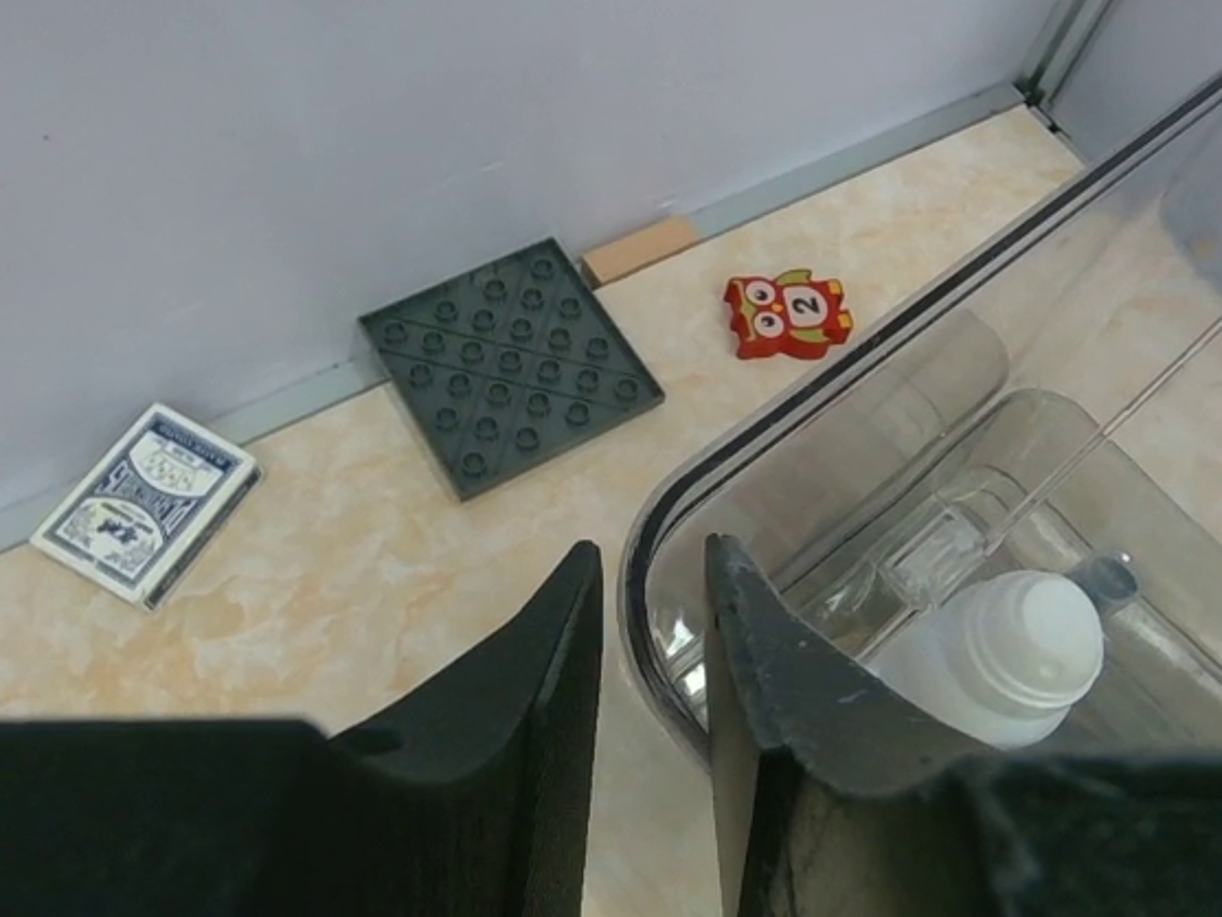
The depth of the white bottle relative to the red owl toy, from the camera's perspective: closer.
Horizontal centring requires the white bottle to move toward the left.
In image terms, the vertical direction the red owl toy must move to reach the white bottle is down.
